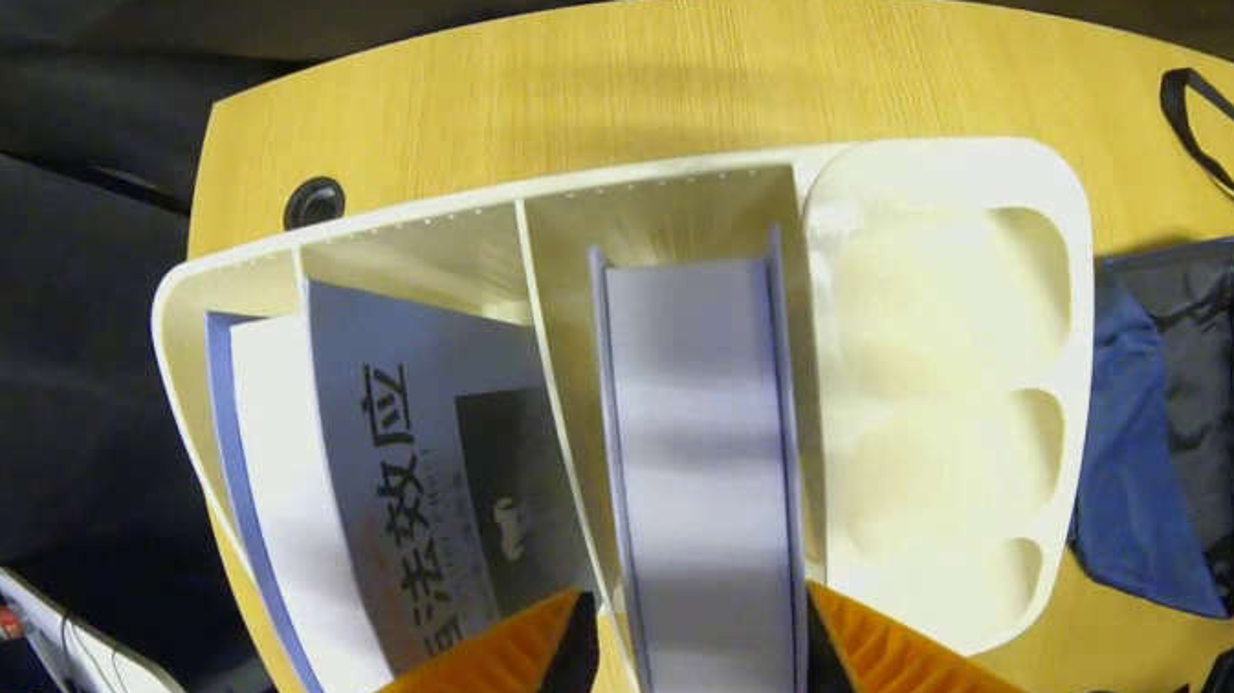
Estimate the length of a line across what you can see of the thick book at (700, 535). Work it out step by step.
Physical size: about 3.9 cm
Endpoints: (619, 543), (799, 527)
Apparent size = sqrt((799 - 619)^2 + (543 - 527)^2) = 181 px
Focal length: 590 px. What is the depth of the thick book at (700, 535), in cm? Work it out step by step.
Distance = focal length * physical size / apparent size = 590 * 3.9 / 181 = 12.7 cm
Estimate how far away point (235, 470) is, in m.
0.10
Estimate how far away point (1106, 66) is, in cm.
32.5
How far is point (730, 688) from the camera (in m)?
0.12
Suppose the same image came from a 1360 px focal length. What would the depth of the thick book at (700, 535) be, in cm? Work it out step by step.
Distance = focal length * physical size / apparent size = 1360 * 3.9 / 181 = 29.3 cm
